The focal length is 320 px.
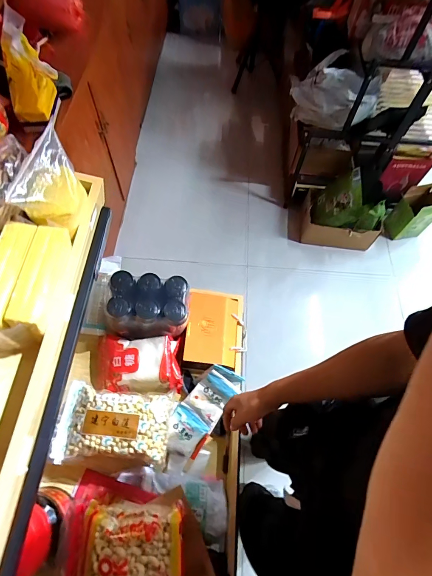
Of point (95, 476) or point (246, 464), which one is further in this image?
point (246, 464)

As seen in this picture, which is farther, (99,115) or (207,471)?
(99,115)

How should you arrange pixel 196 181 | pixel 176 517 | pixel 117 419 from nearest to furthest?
pixel 176 517
pixel 117 419
pixel 196 181

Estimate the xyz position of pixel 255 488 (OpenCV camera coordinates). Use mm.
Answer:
(142, 715, 1140)

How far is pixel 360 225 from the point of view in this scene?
1.458 metres

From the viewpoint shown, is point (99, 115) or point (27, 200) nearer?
point (27, 200)

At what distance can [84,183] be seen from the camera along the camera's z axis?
0.539 metres

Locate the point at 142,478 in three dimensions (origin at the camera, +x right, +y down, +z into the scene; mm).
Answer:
(-164, 426, 705)

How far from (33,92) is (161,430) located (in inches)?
37.46

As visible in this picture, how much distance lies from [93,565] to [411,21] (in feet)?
5.008

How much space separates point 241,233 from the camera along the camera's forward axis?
5.352ft

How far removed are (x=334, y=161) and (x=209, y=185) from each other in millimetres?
636

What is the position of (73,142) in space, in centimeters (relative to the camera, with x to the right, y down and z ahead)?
(-51.1, -51.9, 114.1)

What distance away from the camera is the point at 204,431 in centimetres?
76.0

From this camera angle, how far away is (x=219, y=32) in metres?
2.107

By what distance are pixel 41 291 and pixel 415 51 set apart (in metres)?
1.321

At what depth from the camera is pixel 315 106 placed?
49.19 inches

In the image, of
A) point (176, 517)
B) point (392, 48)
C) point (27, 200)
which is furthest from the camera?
point (392, 48)

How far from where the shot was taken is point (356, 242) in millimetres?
1594

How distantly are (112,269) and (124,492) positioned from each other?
518 millimetres

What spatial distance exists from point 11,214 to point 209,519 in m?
0.693

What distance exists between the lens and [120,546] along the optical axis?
50.2cm

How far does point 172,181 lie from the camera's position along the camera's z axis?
1758 millimetres
